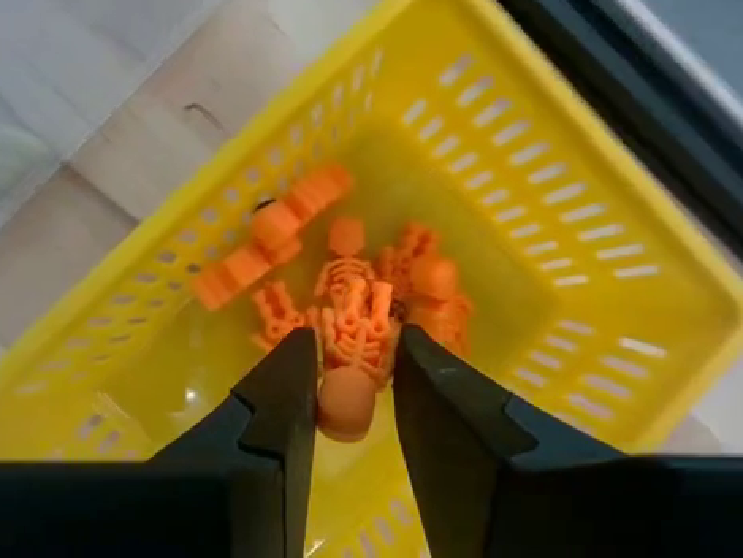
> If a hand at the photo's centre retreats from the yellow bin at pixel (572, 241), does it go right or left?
Left
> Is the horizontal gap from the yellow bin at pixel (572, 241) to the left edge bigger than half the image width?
Yes
